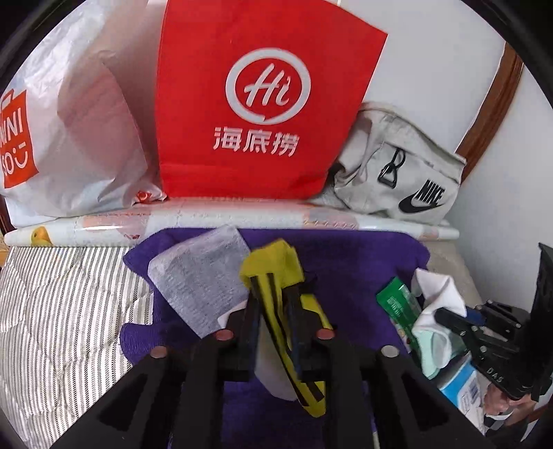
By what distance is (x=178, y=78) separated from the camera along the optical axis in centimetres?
14.2

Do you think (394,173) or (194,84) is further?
(394,173)

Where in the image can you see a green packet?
(394, 304)

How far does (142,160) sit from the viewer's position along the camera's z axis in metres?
0.211

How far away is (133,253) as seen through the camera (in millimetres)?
164

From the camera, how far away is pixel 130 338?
10.9 cm

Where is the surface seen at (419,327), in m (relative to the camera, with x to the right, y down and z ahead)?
(0.143, 0.085, 0.160)

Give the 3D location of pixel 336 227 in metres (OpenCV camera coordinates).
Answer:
(0.075, -0.015, 0.244)

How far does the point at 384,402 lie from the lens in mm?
43

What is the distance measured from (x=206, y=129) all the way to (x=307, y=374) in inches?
8.87

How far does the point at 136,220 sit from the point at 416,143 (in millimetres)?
387

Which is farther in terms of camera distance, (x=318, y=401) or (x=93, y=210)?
(x=93, y=210)

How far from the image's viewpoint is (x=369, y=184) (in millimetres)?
286

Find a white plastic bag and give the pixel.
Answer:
[76, 138]

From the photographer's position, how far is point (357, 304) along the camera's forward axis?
0.217 m

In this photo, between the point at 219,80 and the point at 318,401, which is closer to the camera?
the point at 318,401

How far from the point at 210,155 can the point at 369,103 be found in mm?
231

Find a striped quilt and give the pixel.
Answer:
[62, 311]

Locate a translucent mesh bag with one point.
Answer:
(200, 273)

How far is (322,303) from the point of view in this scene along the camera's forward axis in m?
0.207

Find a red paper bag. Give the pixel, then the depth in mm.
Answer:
(263, 104), 182 mm

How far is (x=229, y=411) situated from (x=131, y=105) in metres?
0.315

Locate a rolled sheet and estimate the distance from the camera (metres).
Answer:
(242, 218), 0.214 metres
